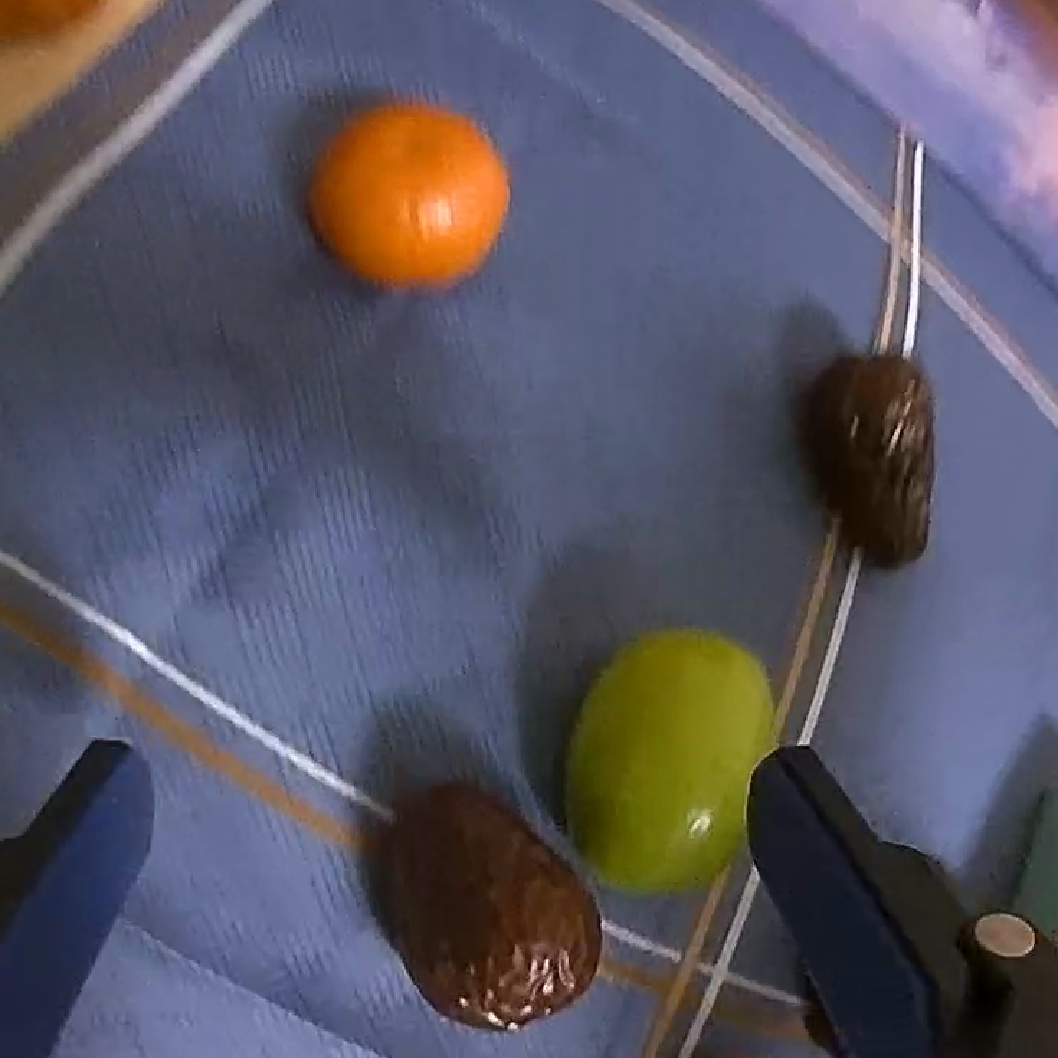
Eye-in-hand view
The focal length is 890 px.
**Question:** Is the green apple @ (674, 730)'s center x pixel coordinate greater than the wrinkled brown date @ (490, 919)'s?
**Answer:** yes

**Question:** If the picture were mirrored horizontally, on which side of the green apple would the orange @ (410, 197) show up, left or right?
**Answer:** right

